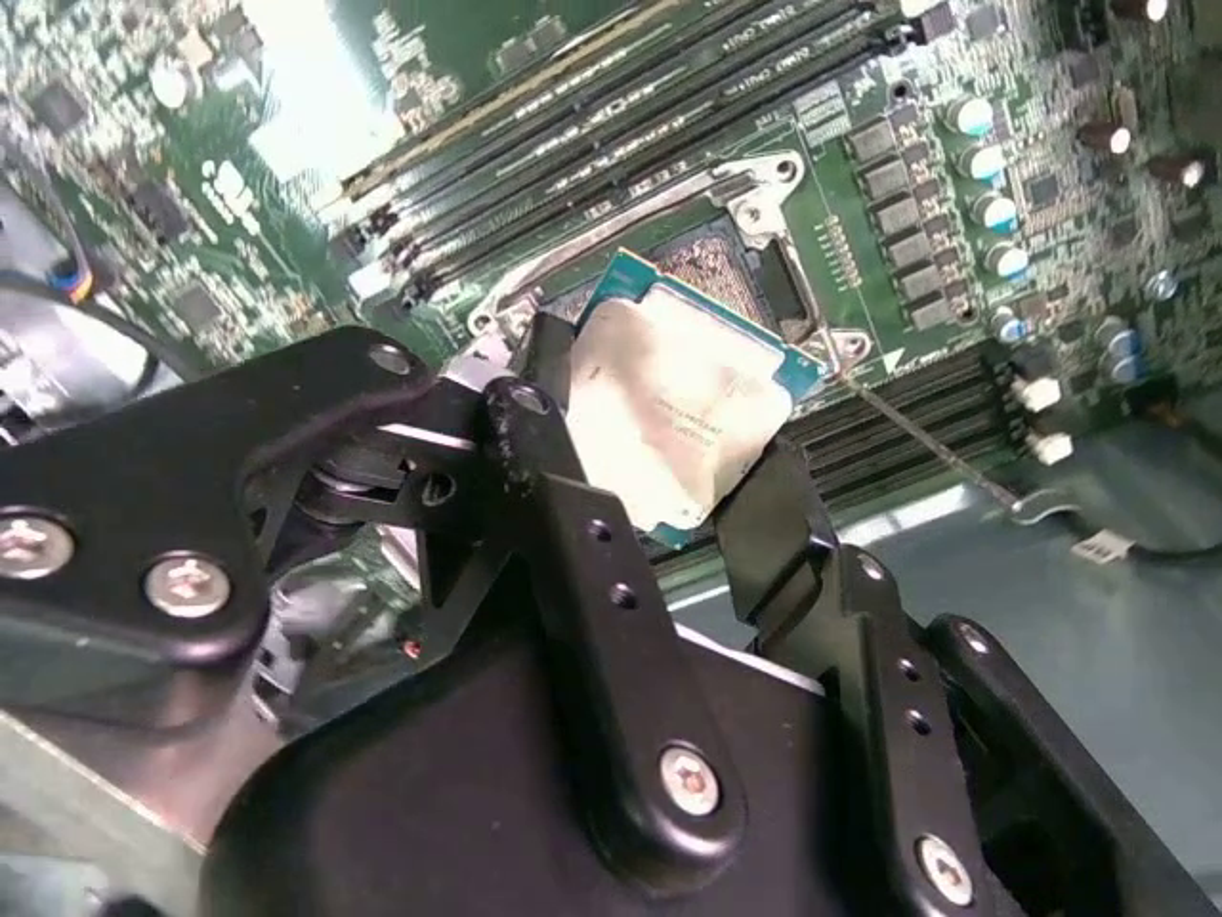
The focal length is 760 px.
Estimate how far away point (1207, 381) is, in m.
0.23
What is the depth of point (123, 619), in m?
0.06
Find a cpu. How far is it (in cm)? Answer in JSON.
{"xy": [678, 409], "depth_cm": 14.7}
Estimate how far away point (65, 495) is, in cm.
6.4
